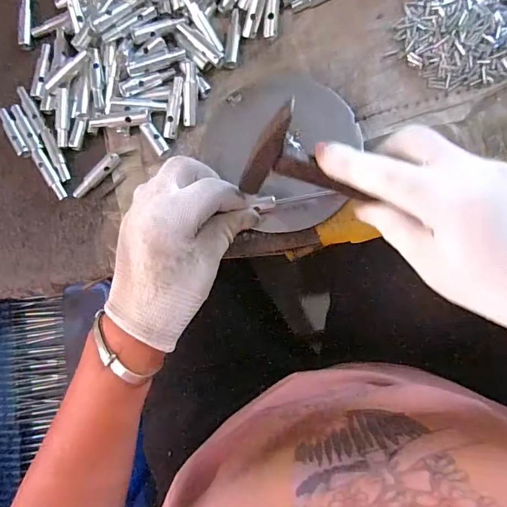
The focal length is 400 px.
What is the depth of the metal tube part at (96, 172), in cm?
34.2
